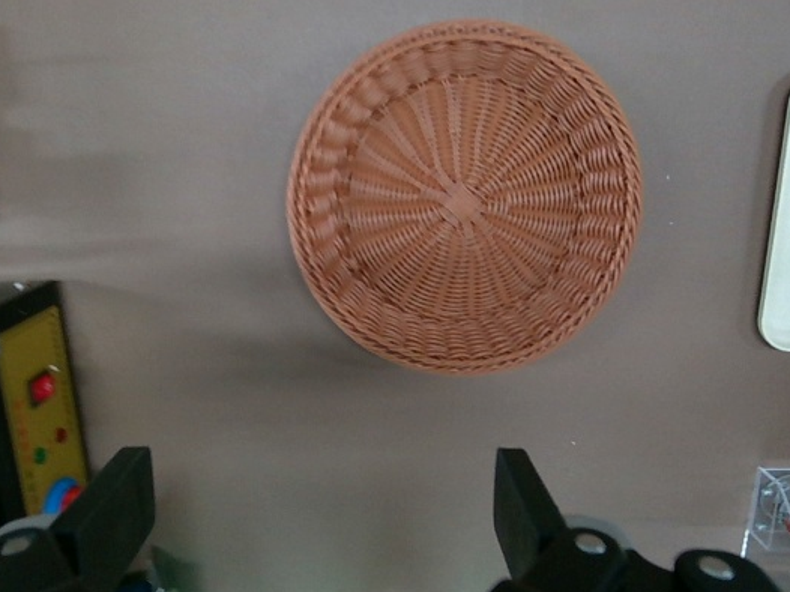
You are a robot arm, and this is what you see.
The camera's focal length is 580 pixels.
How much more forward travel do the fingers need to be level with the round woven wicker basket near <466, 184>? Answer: Close to 37.8 centimetres.
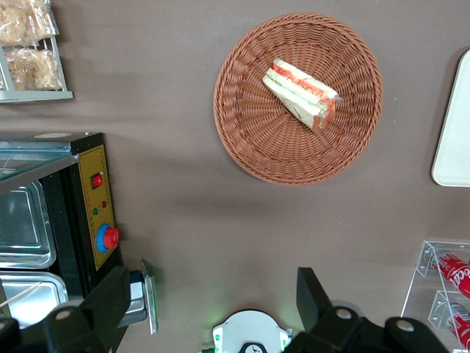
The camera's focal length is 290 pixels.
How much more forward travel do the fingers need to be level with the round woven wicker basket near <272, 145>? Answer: Close to 41.2 centimetres.
